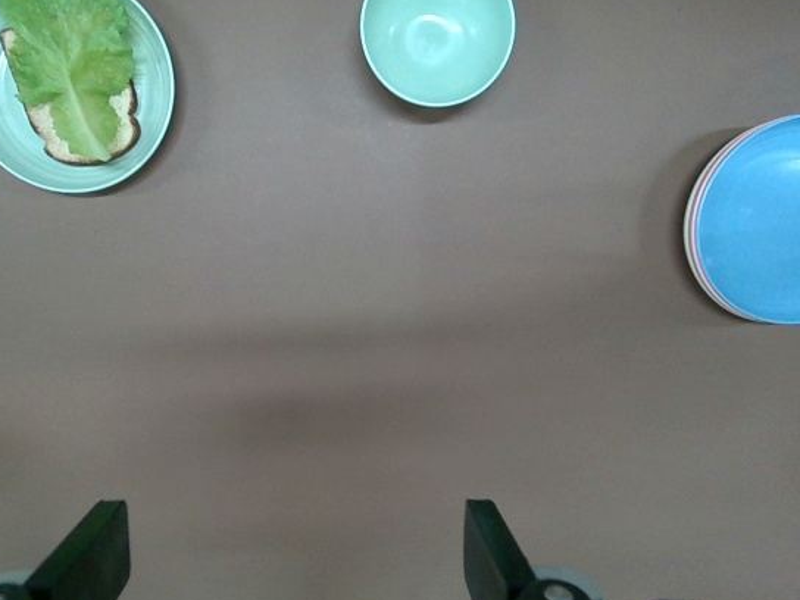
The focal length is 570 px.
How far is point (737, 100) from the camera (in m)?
0.550
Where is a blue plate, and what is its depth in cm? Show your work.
Pixel: (746, 218)
Edges: (745, 137), (745, 316)
Apparent size = 316 - 137 = 179 px
Actual size ≈ 17.4 cm
Depth = focal length * actual size / apparent size = 570 * 17.4 / 179 = 55.4 cm
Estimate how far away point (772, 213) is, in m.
0.558
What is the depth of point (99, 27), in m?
0.511
